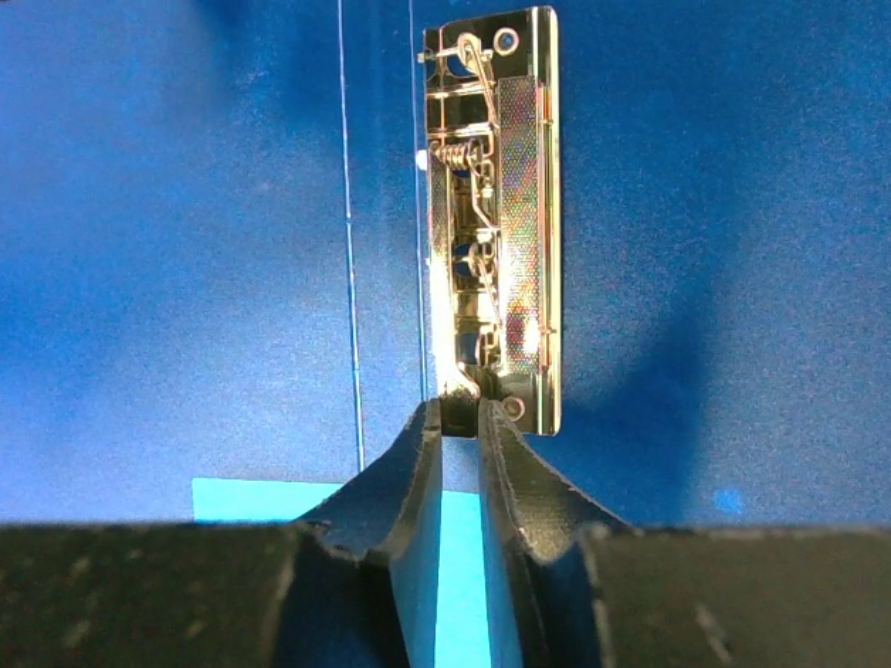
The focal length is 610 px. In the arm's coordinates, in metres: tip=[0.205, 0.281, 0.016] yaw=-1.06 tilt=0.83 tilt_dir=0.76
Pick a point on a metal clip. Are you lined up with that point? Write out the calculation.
Metal clip: pixel (488, 57)
Spot straight below the gripper: (471, 406)
Offset right in the image ≈ 0.006 m
Offset up in the image ≈ 0.085 m
Image right, in the arm's axes = (cos(yaw), sin(yaw)) = (cos(-1.06), sin(-1.06)) = (0.489, -0.872)
Image up, in the arm's axes = (-sin(yaw), cos(yaw)) = (0.872, 0.489)
Move = offset right · image right + offset up · image up = 0.006 · (0.489, -0.872) + 0.085 · (0.872, 0.489) = (0.077, 0.036) m
Goal = tip + move = (0.205, 0.281) + (0.077, 0.036) = (0.282, 0.317) m
Length of the move = √(0.077² + 0.036²) = 0.085 m
Lined up (within 0.02 m)? 0.085 ≥ 0.02, so no
